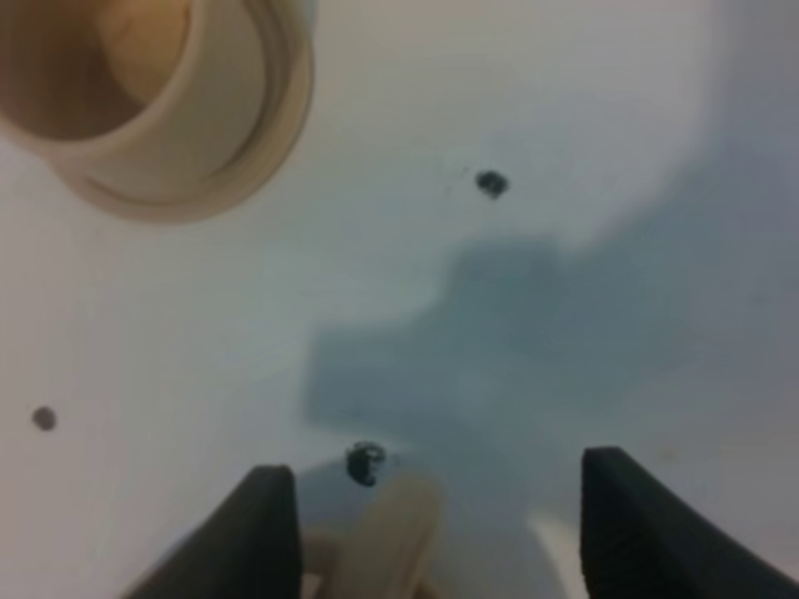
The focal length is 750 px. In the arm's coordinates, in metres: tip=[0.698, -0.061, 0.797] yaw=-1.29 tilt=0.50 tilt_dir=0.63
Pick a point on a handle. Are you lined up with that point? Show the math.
Handle: pixel (393, 525)
Spot straight below the gripper: (460, 452)
Error right in the image ≈ -0.015 m
Error up in the image ≈ -0.016 m
Image right, in the arm's axes = (cos(yaw), sin(yaw)) = (cos(-1.29), sin(-1.29)) = (0.277, -0.961)
Image up, in the arm's axes = (-sin(yaw), cos(yaw)) = (0.961, 0.277)
Move = error right · image right + error up · image up = -0.015 · (0.277, -0.961) + (-0.016) · (0.961, 0.277) = (-0.020, 0.010) m
Goal = tip + move = (0.698, -0.061) + (-0.020, 0.010) = (0.678, -0.051) m
Distance to move = √((-0.020)² + 0.010²) = 0.022 m
Lined up (within 0.02 m)? 0.022 ≥ 0.02, so no
